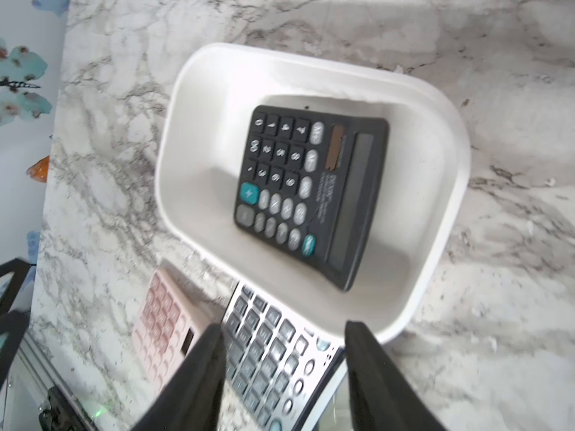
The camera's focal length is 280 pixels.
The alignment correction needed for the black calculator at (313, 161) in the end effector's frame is 26 millimetres right and 7 millimetres up.
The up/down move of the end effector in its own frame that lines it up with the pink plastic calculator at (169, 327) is 196 millimetres down.
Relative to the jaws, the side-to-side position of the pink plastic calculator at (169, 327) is 127 millimetres left.
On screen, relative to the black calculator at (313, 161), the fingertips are lower.
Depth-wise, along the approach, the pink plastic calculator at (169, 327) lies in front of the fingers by 156 millimetres.
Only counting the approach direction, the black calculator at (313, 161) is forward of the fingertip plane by 135 millimetres.
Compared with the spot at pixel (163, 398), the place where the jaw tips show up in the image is higher.
